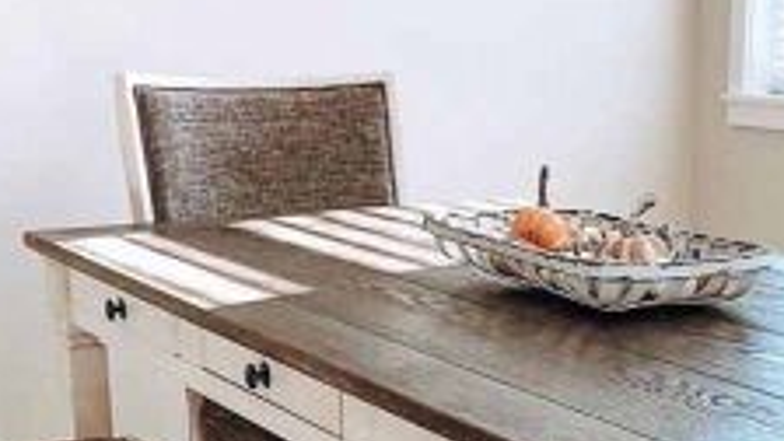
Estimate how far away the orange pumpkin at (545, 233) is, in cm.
197.3
